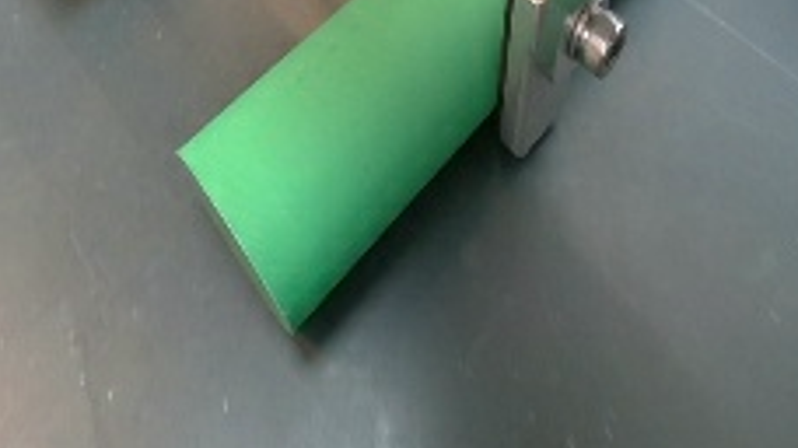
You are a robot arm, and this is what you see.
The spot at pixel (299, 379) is 0.0 inches above the tabletop.
